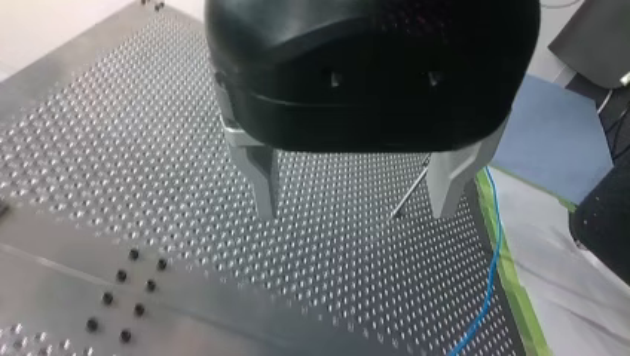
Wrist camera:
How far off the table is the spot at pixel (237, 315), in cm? 0.0 cm
